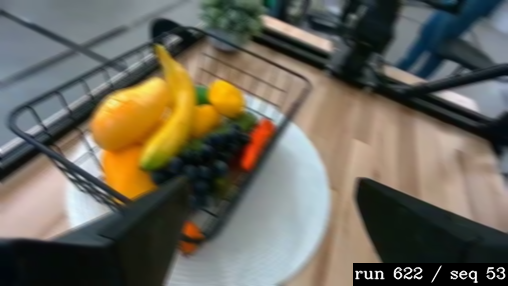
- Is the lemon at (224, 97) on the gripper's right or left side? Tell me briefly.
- Aligning the TCP with the lemon at (224, 97) requires a shift to the left.
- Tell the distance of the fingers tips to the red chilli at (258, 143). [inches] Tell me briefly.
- Distance from the claw tips to the red chilli at (258, 143) is estimated at 10.1 inches.
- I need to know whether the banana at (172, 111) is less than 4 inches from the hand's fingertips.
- no
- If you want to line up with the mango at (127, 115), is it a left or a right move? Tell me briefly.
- In this image, the mango at (127, 115) sits on the gripper's left.
